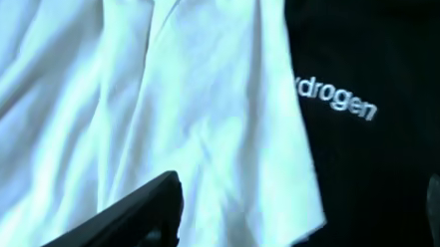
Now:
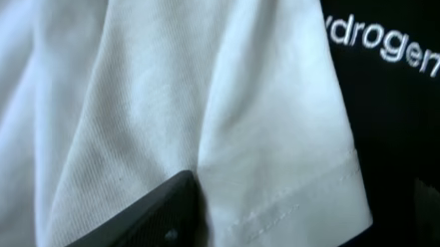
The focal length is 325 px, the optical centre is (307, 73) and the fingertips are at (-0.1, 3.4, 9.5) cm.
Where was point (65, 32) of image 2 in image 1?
[120, 93]
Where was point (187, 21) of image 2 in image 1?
[199, 84]
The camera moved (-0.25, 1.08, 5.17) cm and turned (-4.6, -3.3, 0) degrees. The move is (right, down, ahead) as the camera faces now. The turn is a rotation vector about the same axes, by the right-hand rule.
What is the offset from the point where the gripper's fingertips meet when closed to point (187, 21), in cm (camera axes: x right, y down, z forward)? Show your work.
Match in image 1: (199, 84)
Lens distortion: small
Without the rotation = (199, 84) rotated by (4.6, 3.3, 0) degrees = (219, 58)
Shift in y = 58 - 21 = 37 px
Pixels from centre = 58 - 73 = -15 px
Depth = (focal length · move down - pixels from centre · move ahead) / shift = (325 · 1.08 - (-15) · 5.17) / 37 = (351 - (-77.55)) / 37 = 428.55 / 37 = 11.6 cm
Right of the camera = (x - centre x) · depth / focal length = (187 - 307) · 11.6 / 325 = -4.3 cm
Down from the camera = (y - centre y) · depth / focal length = (21 - 73) · 11.6 / 325 = -1.9 cm
From the fingertips = (right, down, depth) - fingertips = (-4.3, -1.9, 11.6) - (-0.1, 3.4, 9.5) = (-4.2, -5.3, 2.1) cm
Between the fingers? no
